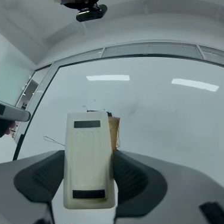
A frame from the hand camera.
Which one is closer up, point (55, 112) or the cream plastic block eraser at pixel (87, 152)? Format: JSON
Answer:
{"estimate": "cream plastic block eraser at pixel (87, 152)"}
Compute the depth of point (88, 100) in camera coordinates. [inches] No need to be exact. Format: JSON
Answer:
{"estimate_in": 14}
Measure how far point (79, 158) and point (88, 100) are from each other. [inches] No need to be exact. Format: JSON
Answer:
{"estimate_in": 12}
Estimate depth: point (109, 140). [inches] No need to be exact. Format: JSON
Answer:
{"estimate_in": 4}
